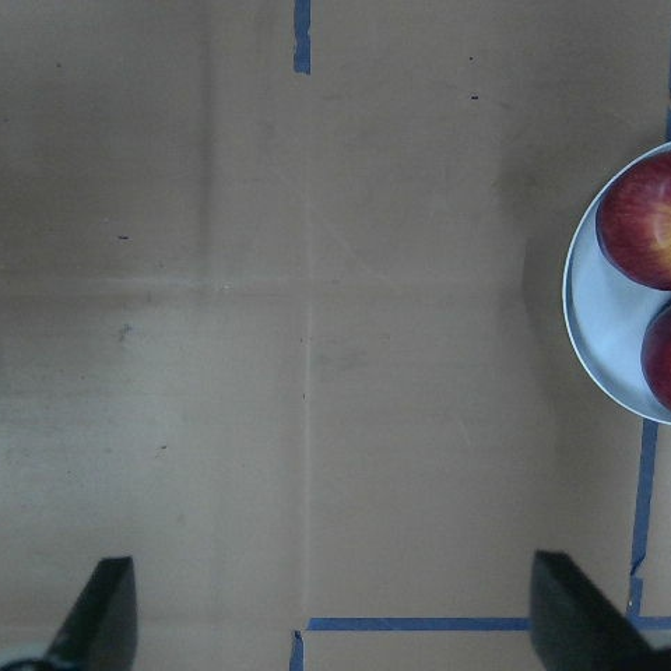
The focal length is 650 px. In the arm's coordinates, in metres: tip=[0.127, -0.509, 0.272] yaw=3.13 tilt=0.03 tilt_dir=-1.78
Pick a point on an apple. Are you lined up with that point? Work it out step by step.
Apple: pixel (661, 210)
Where the gripper would land: (300, 393)
Offset right in the picture ≈ 0.193 m
Offset up in the picture ≈ 0.107 m
Picture right, in the arm's axes = (cos(yaw), sin(yaw)) = (cos(3.13), sin(3.13)) = (-1.000, 0.012)
Picture up, in the arm's axes = (-sin(yaw), cos(yaw)) = (-0.012, -1.000)
Move = offset right × picture right + offset up × picture up = 0.193 × (-1.000, 0.012) + 0.107 × (-0.012, -1.000) = (-0.194, -0.105) m
Goal = tip + move = (0.127, -0.509) + (-0.194, -0.105) = (-0.067, -0.614) m
Distance to move = √((-0.194)² + (-0.105)²) = 0.221 m
Lined up (within 0.02 m)? 0.221 ≥ 0.02, so no
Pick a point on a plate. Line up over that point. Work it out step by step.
Plate: pixel (608, 311)
Where the gripper would land: (300, 393)
Offset right in the picture ≈ 0.198 m
Offset up in the picture ≈ 0.051 m
Picture right, in the arm's axes = (cos(yaw), sin(yaw)) = (cos(3.13), sin(3.13)) = (-1.000, 0.012)
Picture up, in the arm's axes = (-sin(yaw), cos(yaw)) = (-0.012, -1.000)
Move = offset right × picture right + offset up × picture up = 0.198 × (-1.000, 0.012) + 0.051 × (-0.012, -1.000) = (-0.199, -0.049) m
Goal = tip + move = (0.127, -0.509) + (-0.199, -0.049) = (-0.072, -0.558) m
Distance to move = √((-0.199)² + (-0.049)²) = 0.205 m
Lined up before moving (within 0.02 m)? 0.205 ≥ 0.02, so no
